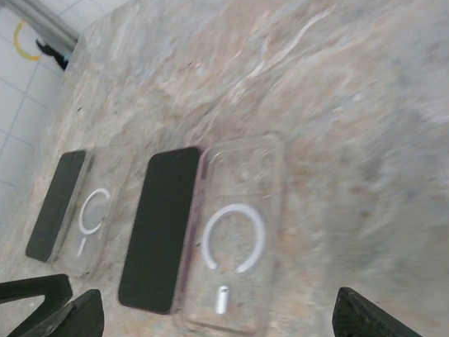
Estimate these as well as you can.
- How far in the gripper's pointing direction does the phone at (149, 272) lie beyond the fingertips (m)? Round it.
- 0.14 m
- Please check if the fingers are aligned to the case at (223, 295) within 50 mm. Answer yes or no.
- no
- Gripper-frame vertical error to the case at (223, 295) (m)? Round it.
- down by 0.10 m
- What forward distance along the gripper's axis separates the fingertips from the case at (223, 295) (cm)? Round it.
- 11 cm
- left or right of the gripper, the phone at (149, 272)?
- left
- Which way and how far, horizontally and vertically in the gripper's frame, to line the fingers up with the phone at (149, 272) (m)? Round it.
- left by 0.06 m, down by 0.11 m
